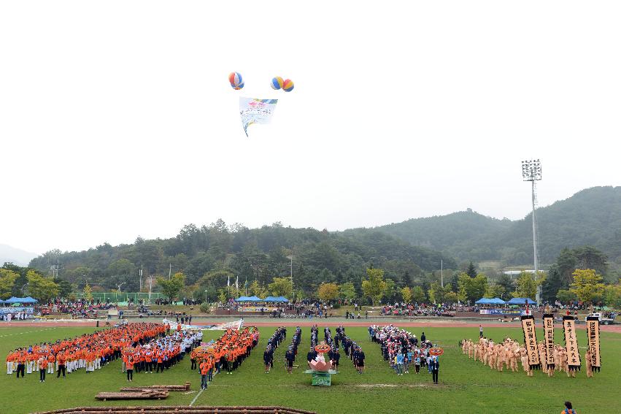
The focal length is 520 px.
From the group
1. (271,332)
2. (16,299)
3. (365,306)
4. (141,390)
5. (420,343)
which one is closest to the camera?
(141,390)

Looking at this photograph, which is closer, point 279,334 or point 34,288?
point 279,334

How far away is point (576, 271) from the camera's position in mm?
60125

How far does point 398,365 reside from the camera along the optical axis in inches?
874

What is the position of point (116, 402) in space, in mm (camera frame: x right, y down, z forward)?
(-6314, 6362, 16891)

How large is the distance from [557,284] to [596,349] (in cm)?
6254

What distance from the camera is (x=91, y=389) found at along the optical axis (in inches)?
753

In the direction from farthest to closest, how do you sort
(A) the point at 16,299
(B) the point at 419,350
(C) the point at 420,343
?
(A) the point at 16,299
(C) the point at 420,343
(B) the point at 419,350

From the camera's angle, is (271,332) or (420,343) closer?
(420,343)

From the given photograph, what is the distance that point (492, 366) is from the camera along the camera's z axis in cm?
2367

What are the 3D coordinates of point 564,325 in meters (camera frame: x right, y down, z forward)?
(10.96, 5.10, 22.41)

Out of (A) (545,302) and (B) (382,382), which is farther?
(A) (545,302)

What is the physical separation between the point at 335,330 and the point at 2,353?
23.1m

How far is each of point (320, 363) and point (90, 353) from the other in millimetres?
10865

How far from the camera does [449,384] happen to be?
1991cm

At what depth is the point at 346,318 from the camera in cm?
5675

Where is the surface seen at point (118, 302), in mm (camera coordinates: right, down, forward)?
(-28644, 14268, 77500)

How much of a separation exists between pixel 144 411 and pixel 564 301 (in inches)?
2849

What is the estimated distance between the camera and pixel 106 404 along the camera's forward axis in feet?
54.3

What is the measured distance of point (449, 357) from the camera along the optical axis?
27047 mm

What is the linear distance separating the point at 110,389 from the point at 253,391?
212 inches

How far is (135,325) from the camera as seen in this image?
3562 centimetres

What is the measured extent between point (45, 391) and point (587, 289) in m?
55.3
